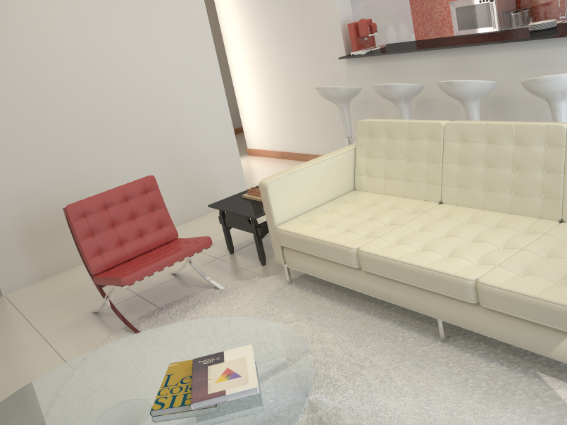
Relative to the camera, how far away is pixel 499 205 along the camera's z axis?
349cm

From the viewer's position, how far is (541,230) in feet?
10.4

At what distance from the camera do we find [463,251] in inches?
123

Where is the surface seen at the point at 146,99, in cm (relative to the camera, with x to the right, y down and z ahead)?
(-126, -105, 569)

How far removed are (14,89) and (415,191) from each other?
333 cm

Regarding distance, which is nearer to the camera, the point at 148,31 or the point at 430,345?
the point at 430,345

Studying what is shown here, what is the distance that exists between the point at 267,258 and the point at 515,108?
231 cm

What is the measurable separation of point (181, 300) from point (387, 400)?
192cm

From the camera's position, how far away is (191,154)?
6045 millimetres

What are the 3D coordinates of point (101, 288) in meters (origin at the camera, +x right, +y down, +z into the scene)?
(-1.23, 0.51, 4.27)

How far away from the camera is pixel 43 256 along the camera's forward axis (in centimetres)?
536

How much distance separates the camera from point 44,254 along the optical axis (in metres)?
5.36

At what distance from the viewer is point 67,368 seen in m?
2.92

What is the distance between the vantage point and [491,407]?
2677mm

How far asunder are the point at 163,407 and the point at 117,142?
11.9 feet

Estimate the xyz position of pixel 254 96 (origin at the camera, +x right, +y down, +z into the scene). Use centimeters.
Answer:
(-37, -148, 791)

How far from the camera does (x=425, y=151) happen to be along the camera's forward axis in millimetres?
3889

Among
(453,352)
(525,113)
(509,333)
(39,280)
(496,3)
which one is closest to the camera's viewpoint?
(509,333)

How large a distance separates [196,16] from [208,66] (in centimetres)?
49

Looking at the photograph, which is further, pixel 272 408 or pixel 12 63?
pixel 12 63

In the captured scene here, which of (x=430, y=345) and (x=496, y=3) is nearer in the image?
(x=430, y=345)

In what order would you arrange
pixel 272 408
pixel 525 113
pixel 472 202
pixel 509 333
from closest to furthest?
pixel 272 408 < pixel 509 333 < pixel 472 202 < pixel 525 113

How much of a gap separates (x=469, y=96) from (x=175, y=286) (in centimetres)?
262
